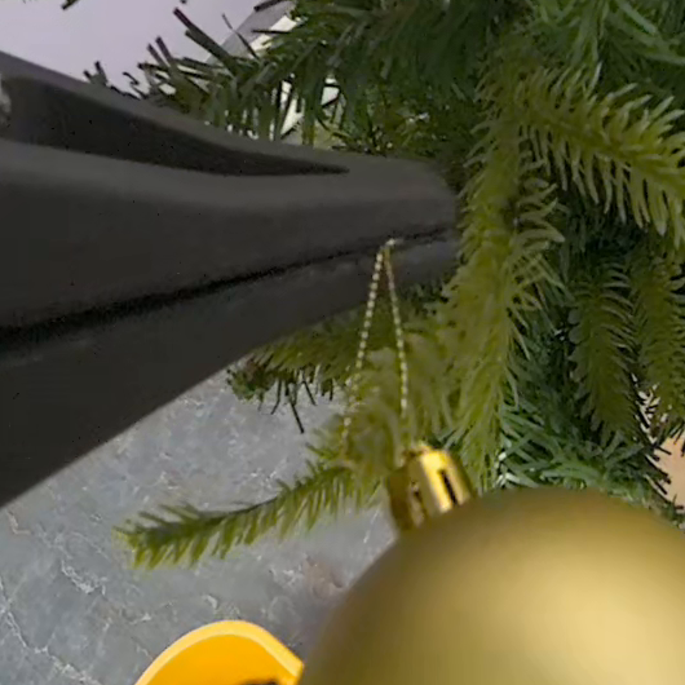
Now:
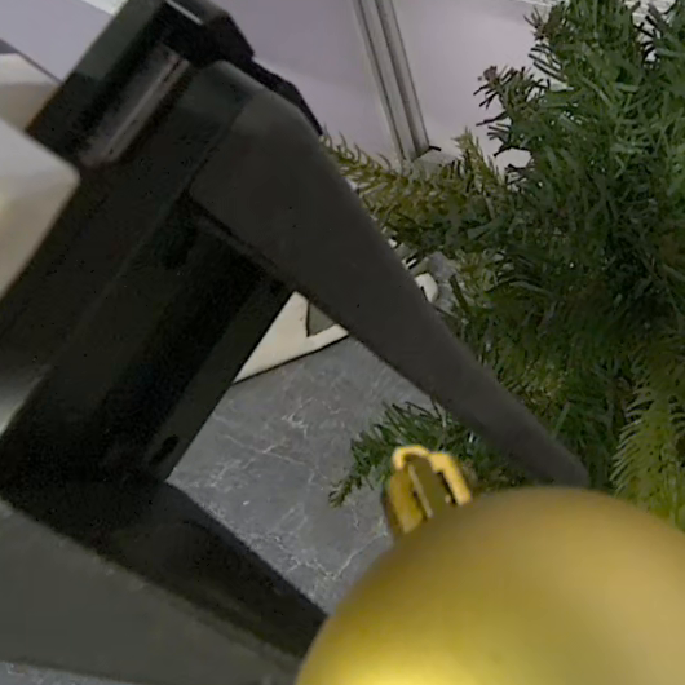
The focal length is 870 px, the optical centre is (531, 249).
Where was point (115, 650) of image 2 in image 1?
moved
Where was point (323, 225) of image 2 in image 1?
moved
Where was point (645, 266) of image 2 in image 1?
out of view
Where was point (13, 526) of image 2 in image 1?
moved
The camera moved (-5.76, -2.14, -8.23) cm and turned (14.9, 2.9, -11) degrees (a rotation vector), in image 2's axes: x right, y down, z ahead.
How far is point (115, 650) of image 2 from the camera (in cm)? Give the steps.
Match in image 1: it moved, so can't triangulate
Depth ≈ 12.6 cm
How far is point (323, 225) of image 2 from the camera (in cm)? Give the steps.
Match in image 1: it moved, so can't triangulate
Depth ≈ 12.3 cm
